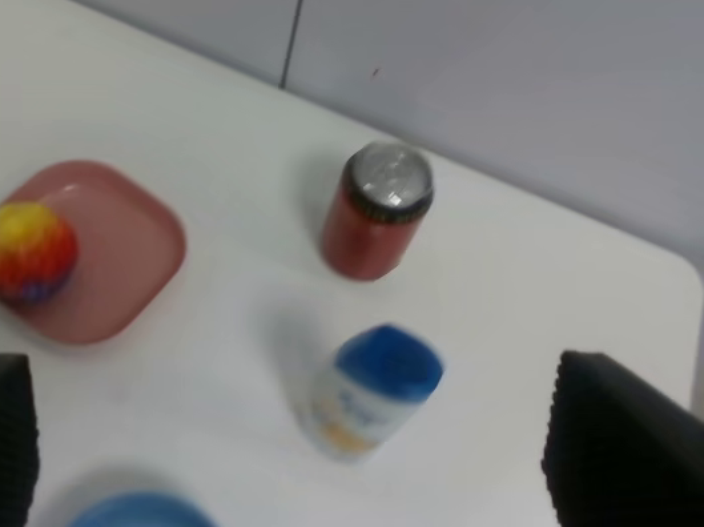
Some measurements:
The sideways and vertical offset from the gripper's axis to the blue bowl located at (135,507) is 78 millimetres to the left and 266 millimetres down.
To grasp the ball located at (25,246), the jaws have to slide left.
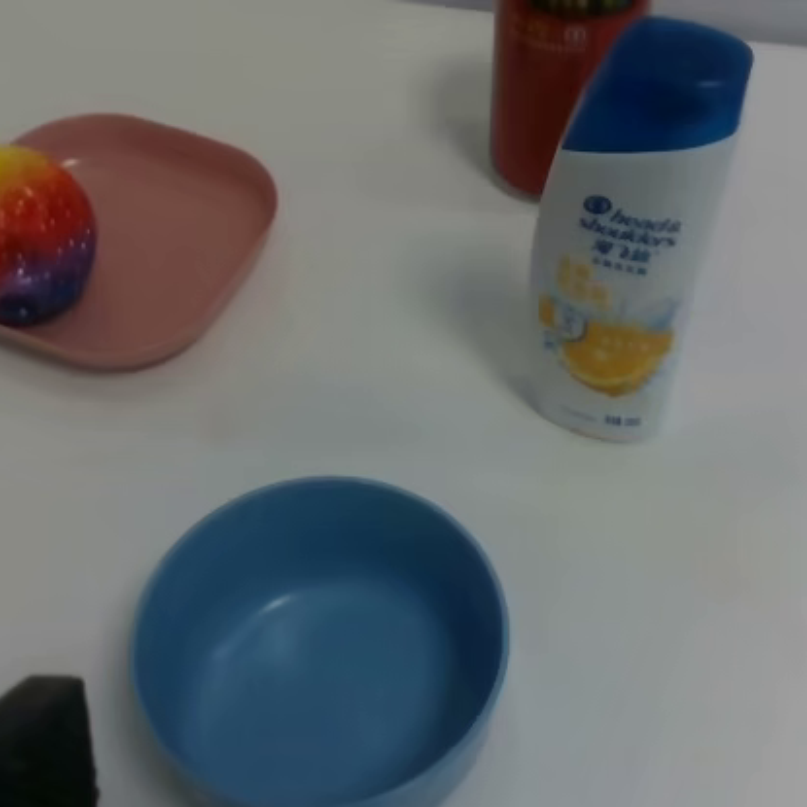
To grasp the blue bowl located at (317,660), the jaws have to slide left.
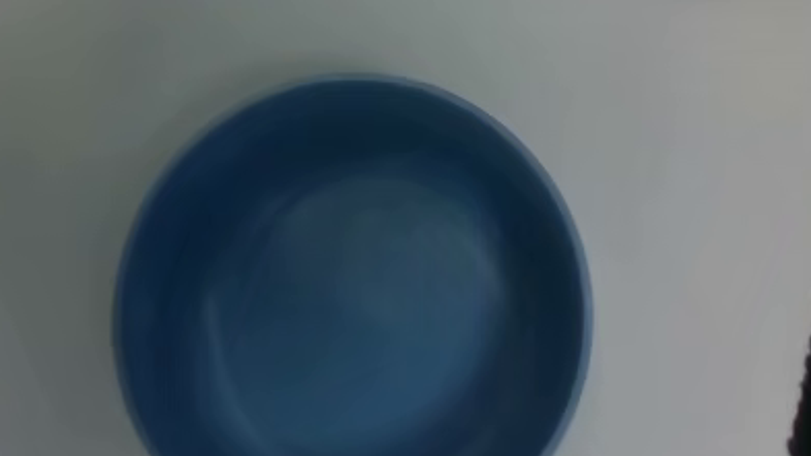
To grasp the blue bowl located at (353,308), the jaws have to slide right.
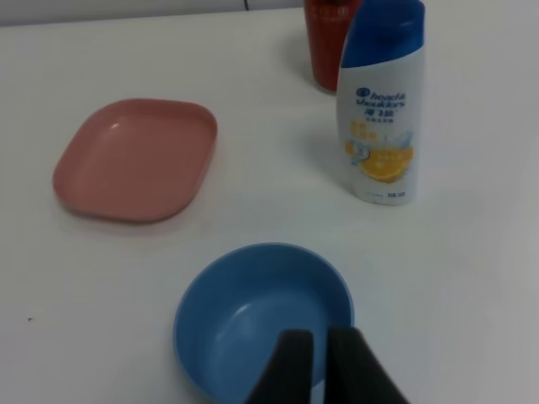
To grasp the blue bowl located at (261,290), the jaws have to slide left.
